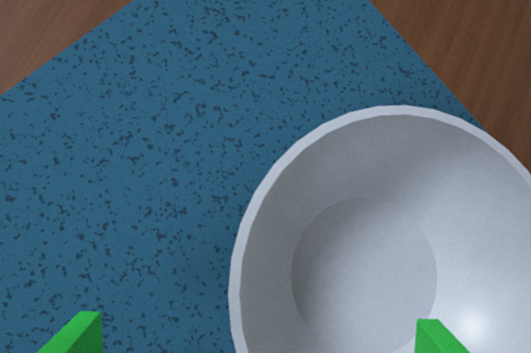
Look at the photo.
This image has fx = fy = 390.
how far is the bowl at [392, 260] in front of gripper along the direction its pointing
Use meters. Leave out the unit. 0.047
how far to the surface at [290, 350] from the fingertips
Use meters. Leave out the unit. 0.032
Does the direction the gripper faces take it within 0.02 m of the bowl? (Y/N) N
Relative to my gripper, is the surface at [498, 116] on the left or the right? right
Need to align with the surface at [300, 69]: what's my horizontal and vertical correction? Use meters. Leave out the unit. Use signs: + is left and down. -0.016, -0.077
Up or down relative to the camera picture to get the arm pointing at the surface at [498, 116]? up
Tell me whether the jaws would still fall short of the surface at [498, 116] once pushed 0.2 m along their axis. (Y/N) N
